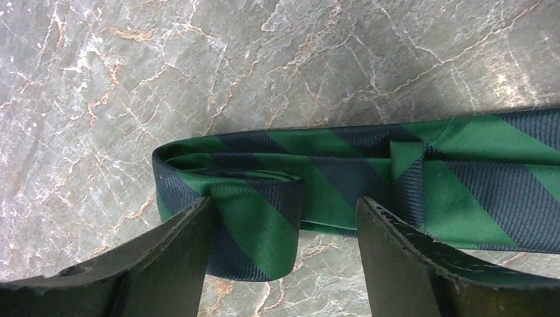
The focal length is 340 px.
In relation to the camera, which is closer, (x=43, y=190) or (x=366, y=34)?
(x=366, y=34)

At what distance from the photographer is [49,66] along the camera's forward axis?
0.221 metres

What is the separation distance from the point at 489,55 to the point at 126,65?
0.183 meters

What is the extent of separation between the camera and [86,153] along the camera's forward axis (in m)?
0.226

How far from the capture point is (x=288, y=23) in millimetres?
156

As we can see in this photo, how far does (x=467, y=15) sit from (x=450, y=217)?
0.079 m

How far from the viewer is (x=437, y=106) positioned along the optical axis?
139mm

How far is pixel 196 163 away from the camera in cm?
16.5

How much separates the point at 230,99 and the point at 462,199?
117 mm

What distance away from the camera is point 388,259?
10.2 cm

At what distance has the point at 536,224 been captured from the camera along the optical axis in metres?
0.123

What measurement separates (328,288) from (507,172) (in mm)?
103

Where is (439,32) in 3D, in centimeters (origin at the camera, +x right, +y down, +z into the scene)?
(6.4, -5.0, 13.3)

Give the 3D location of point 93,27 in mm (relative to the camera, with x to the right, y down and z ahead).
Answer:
(-109, -77, 200)

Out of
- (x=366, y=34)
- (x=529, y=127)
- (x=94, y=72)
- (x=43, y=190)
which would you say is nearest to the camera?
(x=529, y=127)

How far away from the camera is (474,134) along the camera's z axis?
0.127m

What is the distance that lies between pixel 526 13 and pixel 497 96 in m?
0.031

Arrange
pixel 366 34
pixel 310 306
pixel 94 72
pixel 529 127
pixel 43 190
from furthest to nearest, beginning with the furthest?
pixel 43 190, pixel 94 72, pixel 310 306, pixel 366 34, pixel 529 127

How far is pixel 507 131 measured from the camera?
0.123 m

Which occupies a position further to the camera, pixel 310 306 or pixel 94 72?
pixel 94 72

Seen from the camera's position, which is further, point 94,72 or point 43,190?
point 43,190

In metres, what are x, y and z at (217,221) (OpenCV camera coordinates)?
(-0.027, 0.027, 0.145)

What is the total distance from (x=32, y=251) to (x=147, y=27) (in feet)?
0.711
